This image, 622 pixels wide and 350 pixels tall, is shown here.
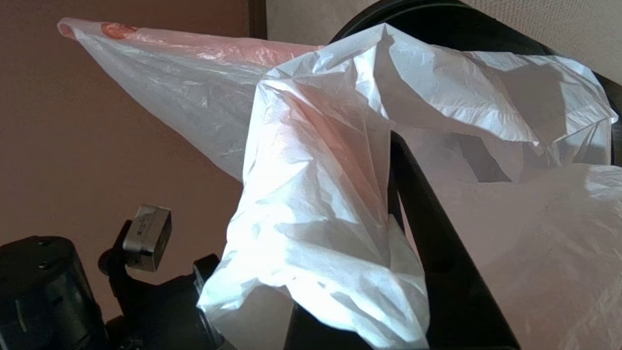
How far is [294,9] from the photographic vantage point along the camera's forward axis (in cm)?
80.4

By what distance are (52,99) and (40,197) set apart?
0.128m

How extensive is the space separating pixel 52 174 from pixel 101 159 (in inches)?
2.50

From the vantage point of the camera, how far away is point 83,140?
24.20 inches

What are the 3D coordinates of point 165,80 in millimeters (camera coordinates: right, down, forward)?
(-168, -110, 514)

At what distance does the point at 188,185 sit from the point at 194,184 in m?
0.011

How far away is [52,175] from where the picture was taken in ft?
1.940

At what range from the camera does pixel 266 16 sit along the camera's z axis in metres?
0.842

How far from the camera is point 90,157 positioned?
62.2cm

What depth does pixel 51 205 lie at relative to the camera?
1.944ft

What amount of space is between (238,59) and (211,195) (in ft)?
1.096

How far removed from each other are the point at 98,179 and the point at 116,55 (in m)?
0.205

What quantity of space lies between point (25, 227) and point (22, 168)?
2.92 inches

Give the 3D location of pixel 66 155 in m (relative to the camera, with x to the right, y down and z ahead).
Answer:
(-0.325, -0.026, 0.601)

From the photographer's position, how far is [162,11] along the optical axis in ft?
2.249

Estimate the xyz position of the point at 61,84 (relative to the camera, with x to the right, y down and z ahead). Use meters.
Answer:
(-0.331, -0.121, 0.594)

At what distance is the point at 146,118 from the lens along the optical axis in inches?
26.44

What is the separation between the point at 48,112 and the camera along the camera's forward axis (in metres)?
0.586
